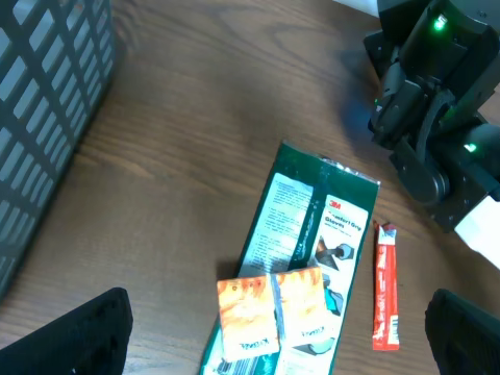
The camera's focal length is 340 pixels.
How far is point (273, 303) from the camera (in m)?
0.340
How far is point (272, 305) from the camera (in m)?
0.339
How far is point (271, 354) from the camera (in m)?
0.351
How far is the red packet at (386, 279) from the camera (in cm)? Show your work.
Real size ~ 14.9 cm
Edge pixels: (386, 224), (386, 350)
Size in the image = 350 - 224 = 126 px
Distance from the camera = focal length * real size / size in the image = 340 * 14.9 / 126 = 40.2 cm
